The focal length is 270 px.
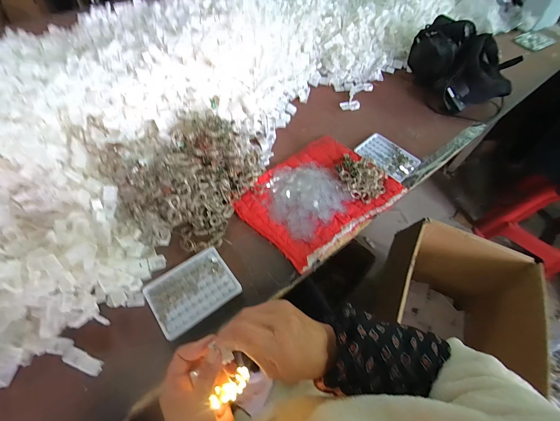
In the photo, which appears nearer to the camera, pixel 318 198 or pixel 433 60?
pixel 318 198

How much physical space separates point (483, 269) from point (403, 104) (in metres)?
0.604

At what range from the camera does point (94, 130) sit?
1.629ft

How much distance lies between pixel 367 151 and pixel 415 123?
198 mm

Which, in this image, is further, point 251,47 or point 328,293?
point 328,293

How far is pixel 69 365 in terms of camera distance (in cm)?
38.8

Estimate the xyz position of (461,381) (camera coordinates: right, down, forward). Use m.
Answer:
(0.195, 0.183, 0.293)

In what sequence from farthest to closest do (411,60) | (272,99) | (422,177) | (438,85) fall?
(411,60)
(438,85)
(272,99)
(422,177)

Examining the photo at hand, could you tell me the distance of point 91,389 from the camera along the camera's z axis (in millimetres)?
382

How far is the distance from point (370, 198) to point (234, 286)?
12.82 inches

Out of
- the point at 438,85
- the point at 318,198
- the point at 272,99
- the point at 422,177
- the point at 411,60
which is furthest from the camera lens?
the point at 411,60

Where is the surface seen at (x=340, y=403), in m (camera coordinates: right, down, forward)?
(0.063, 0.201, 0.285)

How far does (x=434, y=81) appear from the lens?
0.788m

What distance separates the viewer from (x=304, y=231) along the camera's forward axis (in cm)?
52.7

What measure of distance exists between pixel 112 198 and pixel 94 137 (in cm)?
13.1

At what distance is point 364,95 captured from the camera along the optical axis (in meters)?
0.787

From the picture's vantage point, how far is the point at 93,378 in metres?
0.386

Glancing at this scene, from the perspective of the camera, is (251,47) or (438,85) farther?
(438,85)

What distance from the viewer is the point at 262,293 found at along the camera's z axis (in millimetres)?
460

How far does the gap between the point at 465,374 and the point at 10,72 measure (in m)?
0.804

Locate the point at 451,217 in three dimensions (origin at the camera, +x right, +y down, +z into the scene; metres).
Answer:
(0.916, 0.037, 1.461)

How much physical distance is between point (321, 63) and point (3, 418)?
980mm

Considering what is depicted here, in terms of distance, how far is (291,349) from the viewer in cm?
27.1
